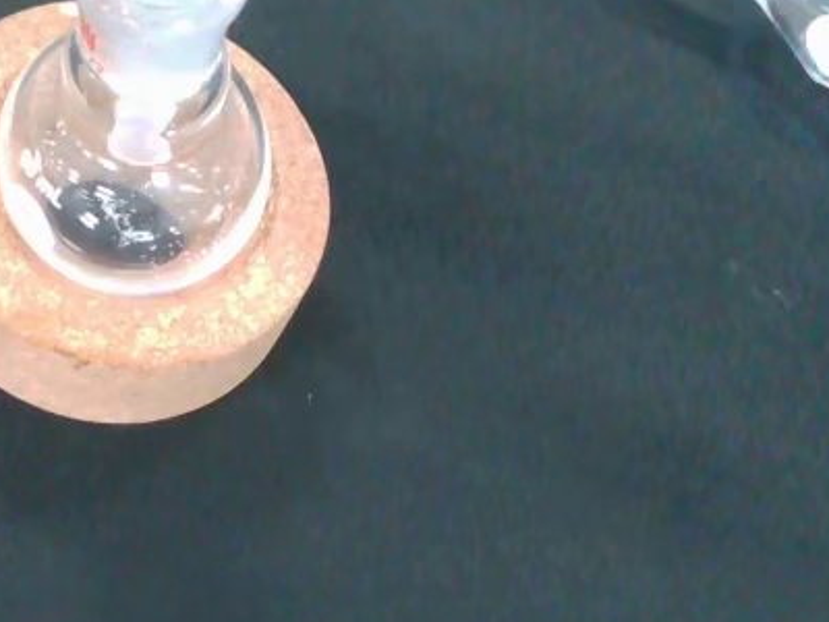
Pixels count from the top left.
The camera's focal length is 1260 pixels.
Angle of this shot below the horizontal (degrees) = 56
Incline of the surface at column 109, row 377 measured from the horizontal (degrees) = 87
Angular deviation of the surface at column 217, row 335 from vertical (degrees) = 73
